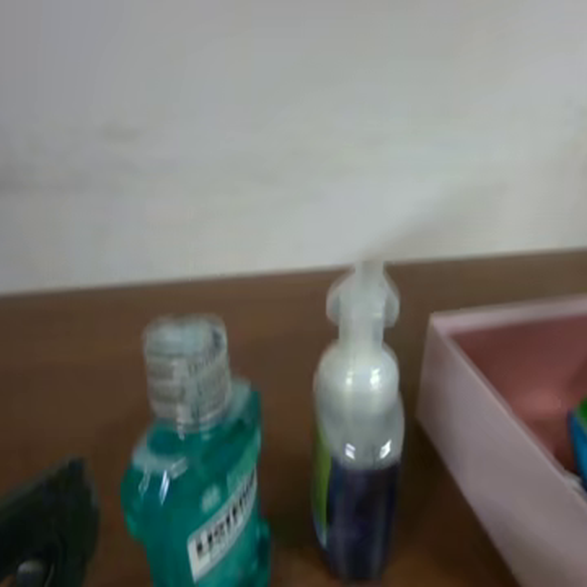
gripper lateral delta to the teal mouthwash bottle seen at 189,499: left 63mm
fingers to the teal mouthwash bottle seen at 189,499 forward along the gripper's axis: 75mm
Up/down to aim the fingers at the teal mouthwash bottle seen at 189,499 (camera frame): down
